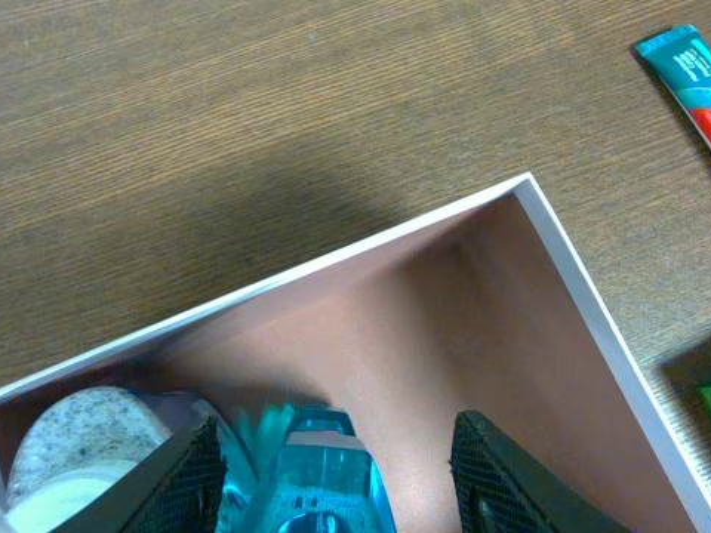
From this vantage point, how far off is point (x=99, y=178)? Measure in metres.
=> about 0.246 metres
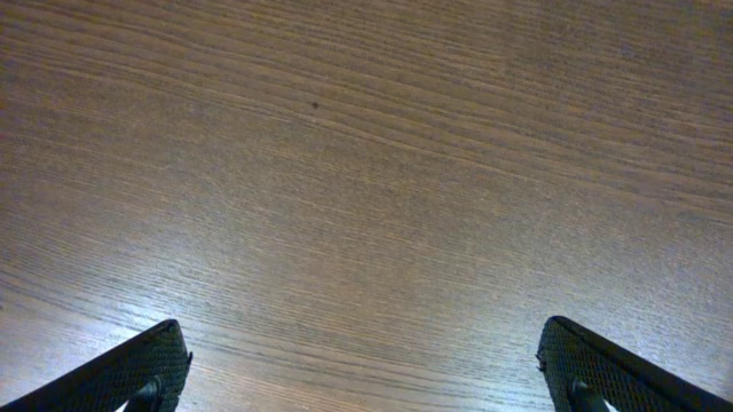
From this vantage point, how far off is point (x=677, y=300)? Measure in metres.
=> about 0.221 metres
